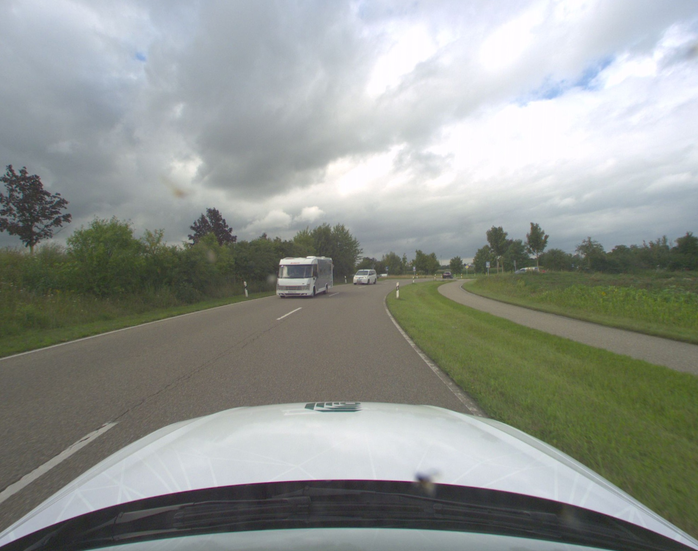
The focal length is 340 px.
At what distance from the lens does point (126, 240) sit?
13.2 m

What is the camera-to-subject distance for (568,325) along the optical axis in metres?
10.5

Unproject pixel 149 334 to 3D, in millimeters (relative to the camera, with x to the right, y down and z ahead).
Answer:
(-4967, 1444, 8155)

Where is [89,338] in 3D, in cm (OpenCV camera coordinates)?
(-604, 145, 756)

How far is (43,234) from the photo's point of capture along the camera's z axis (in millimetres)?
16084

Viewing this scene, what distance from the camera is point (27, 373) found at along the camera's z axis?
191 inches

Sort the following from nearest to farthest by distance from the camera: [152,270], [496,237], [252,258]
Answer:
[152,270] → [252,258] → [496,237]

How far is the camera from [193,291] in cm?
1738

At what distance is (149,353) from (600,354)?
8429 millimetres

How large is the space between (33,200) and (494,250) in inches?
1872

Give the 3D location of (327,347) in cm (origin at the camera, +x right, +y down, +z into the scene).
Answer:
(-48, 147, 706)

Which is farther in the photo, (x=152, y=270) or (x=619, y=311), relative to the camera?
(x=152, y=270)

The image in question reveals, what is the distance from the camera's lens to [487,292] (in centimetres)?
2476

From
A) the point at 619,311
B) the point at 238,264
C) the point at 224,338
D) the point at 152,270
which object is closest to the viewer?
the point at 224,338

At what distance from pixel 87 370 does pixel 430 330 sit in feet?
23.6

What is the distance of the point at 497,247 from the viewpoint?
154ft

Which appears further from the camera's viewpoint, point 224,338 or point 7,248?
point 7,248

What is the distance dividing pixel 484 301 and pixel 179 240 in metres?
18.1

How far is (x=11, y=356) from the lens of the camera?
5.92 m

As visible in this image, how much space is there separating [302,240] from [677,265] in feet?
184

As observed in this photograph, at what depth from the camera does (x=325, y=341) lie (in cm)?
753

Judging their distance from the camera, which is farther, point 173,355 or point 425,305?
point 425,305

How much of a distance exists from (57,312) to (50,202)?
10349 mm
